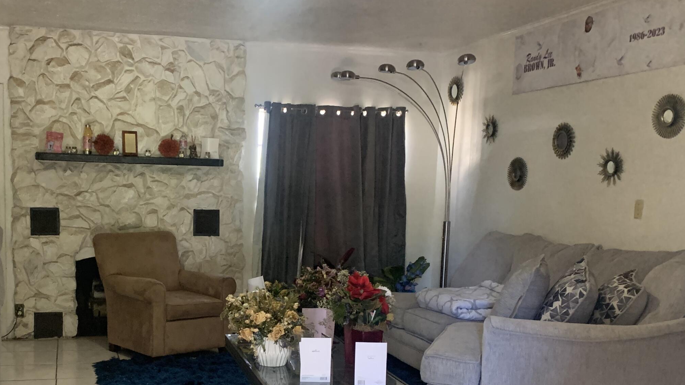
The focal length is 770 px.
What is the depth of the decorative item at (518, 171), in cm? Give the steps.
Edge pixels: (517, 157), (517, 190)
True size ≈ 24.8 cm
Apparent size = 190 - 157 = 33 px
Distance = focal length × true size / apparent size = 770 × 24.8 / 33 = 578.7 cm
